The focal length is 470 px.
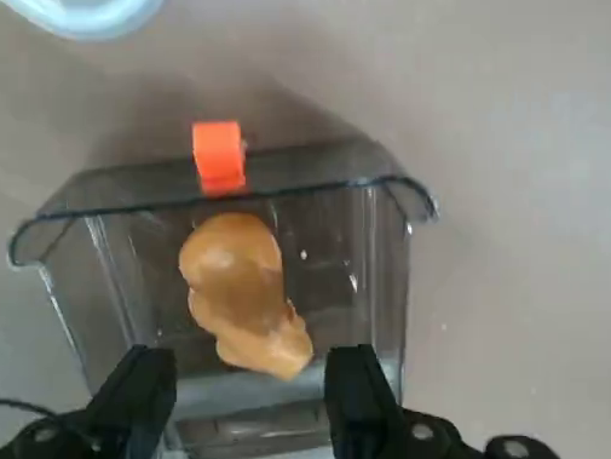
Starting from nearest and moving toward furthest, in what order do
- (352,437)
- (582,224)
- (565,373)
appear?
1. (352,437)
2. (582,224)
3. (565,373)

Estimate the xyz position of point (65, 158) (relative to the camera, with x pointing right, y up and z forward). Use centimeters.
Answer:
(-9.1, 2.7, 17.2)

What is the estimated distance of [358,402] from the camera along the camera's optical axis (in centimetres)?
11.0

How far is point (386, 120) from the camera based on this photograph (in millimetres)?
178

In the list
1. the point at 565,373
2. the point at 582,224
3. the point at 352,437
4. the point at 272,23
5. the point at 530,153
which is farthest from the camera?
the point at 565,373

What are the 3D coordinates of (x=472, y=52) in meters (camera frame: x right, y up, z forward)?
(0.060, 0.064, 0.168)

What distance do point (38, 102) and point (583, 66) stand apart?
0.655 ft

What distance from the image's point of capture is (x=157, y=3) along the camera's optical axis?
148mm

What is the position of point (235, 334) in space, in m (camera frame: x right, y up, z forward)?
(-0.026, -0.038, 0.171)

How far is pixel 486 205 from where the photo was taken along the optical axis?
0.201 m

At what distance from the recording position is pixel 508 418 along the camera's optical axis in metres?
0.271

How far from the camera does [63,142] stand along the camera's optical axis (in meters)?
0.169

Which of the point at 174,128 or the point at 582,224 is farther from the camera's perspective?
the point at 582,224

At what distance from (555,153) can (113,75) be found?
17.3 cm

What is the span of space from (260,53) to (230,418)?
0.523 ft

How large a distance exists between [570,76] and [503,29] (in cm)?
3.4

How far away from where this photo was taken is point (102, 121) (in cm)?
16.6

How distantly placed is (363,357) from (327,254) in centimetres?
7.8

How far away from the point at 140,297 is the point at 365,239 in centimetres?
10.3

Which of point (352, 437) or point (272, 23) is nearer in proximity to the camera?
point (352, 437)

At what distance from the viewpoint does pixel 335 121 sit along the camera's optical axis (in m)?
0.176

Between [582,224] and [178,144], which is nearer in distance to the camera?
[178,144]

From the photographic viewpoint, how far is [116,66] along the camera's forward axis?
15.7 centimetres
